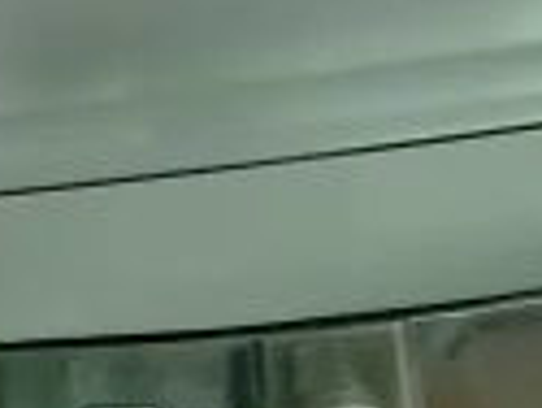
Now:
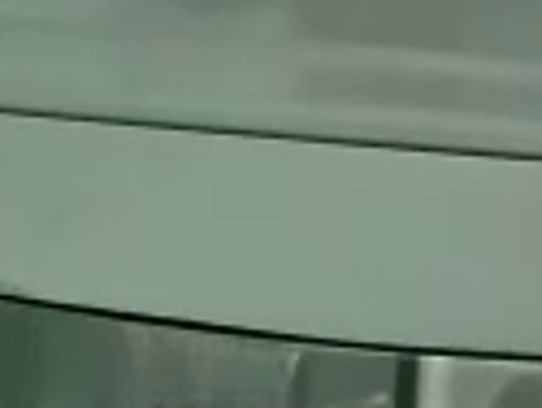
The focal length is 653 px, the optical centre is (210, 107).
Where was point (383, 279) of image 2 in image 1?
[266, 278]
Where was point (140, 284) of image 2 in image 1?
[81, 319]
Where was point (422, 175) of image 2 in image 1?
[286, 185]
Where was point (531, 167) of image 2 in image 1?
[377, 158]
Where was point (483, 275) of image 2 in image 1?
[346, 260]
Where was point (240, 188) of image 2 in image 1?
[142, 226]
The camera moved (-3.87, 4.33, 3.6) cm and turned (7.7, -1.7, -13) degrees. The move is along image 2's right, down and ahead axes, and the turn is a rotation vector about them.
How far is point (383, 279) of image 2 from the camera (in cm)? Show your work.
In image 1: (266, 278)
Lens distortion: too large to triangulate
Estimated depth ≈ 17.1 cm
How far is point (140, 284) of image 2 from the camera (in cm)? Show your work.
In image 1: (81, 319)
Lens distortion: too large to triangulate
Estimated depth ≈ 17.6 cm
